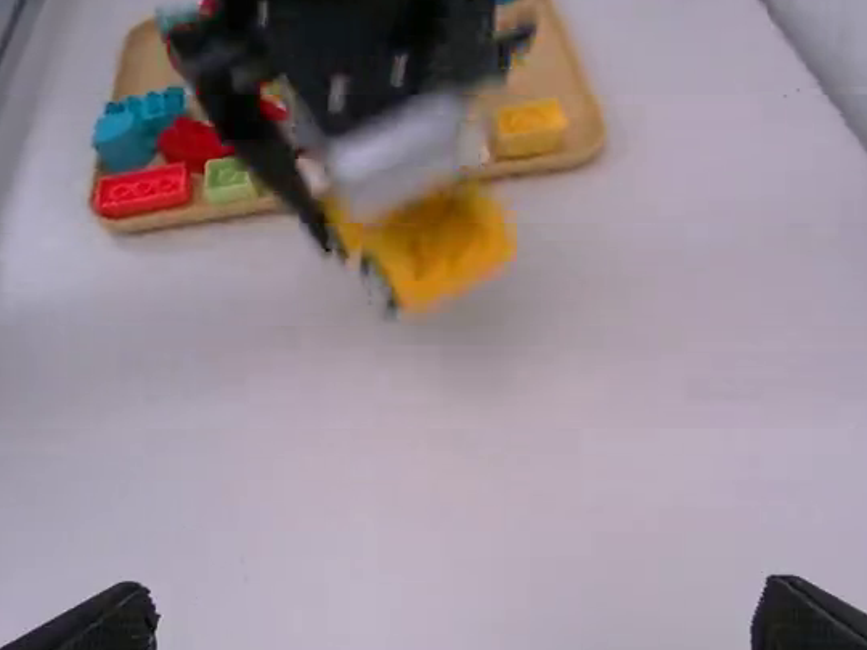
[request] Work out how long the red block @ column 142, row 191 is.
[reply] 7.0 cm
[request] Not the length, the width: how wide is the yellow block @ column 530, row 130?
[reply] 5.5 cm
